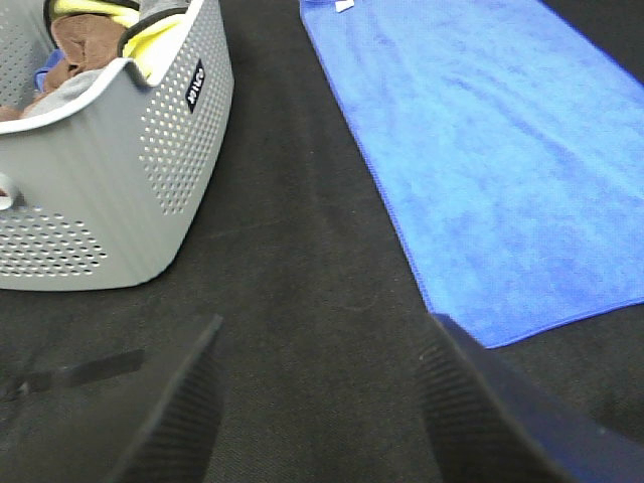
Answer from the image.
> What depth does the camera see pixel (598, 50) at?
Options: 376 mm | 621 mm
621 mm
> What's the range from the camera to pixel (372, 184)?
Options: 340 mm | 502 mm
502 mm
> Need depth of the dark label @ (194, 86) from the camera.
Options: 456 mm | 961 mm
456 mm
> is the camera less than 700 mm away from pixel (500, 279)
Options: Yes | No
Yes
